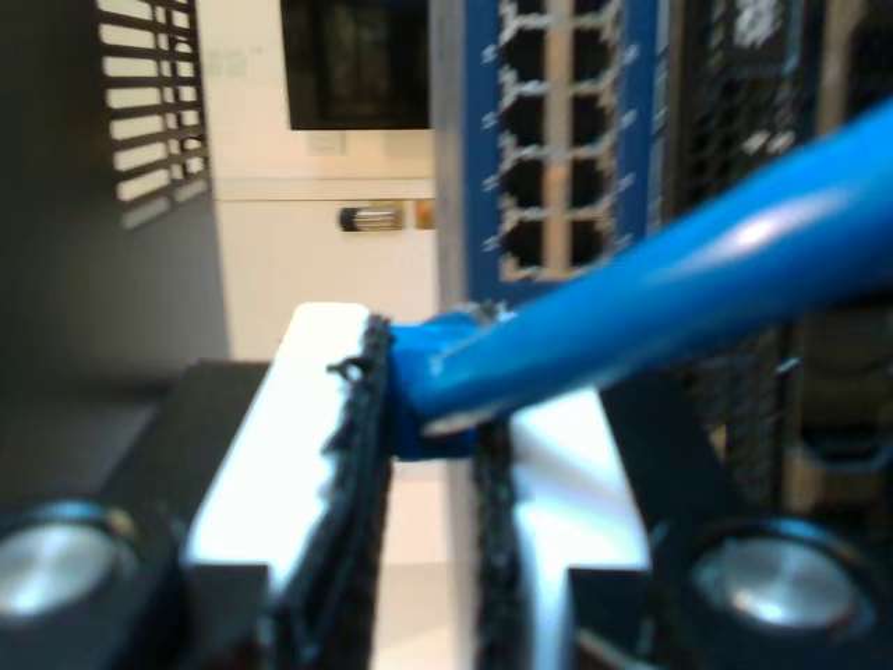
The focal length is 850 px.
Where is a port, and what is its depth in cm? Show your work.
Location: (522, 240)
Opposite edges: (523, 221), (523, 267)
Size in the image = 267 - 221 = 46 px
Real size ≈ 1.1 cm
Distance from the camera = focal length * real size / size in the image = 850 * 1.1 / 46 = 20.3 cm
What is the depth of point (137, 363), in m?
0.420
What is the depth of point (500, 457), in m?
0.079
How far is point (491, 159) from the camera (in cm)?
20.0
